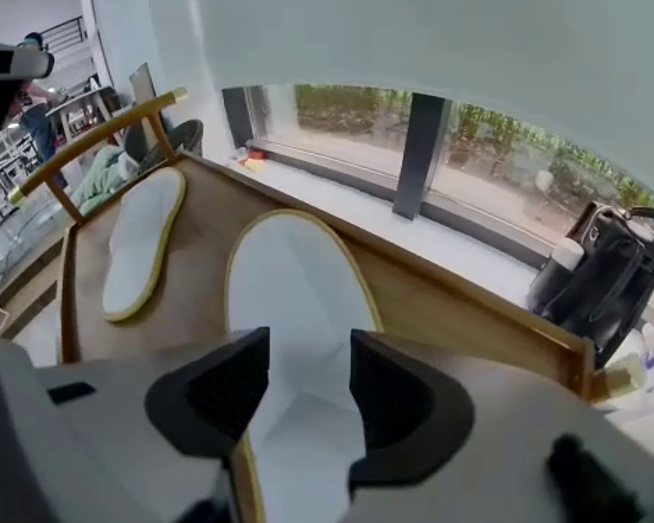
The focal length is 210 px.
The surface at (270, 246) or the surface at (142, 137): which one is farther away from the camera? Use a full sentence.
Comparing how far the surface at (270, 246) and the surface at (142, 137) are from the camera, the farther is the surface at (142, 137).
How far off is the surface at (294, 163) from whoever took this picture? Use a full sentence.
The depth of the surface at (294, 163) is 86.0 cm.
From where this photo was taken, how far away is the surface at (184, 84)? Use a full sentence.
The depth at the surface at (184, 84) is 59.3 cm.
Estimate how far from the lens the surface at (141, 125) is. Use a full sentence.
Seen from the camera, the surface at (141, 125) lies at a depth of 67.7 cm.
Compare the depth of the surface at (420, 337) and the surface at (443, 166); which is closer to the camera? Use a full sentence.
From the camera's viewpoint, the closer of the surface at (420, 337) and the surface at (443, 166) is the surface at (420, 337).
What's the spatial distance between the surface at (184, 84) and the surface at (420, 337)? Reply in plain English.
Straight-line distance, the surface at (184, 84) to the surface at (420, 337): 114.9 cm.
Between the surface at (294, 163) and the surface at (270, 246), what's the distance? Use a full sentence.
Going straight from the surface at (294, 163) to the surface at (270, 246) covers 82.7 cm.
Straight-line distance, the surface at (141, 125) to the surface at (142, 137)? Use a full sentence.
From the surface at (141, 125) to the surface at (142, 137) it is 8.4 cm.
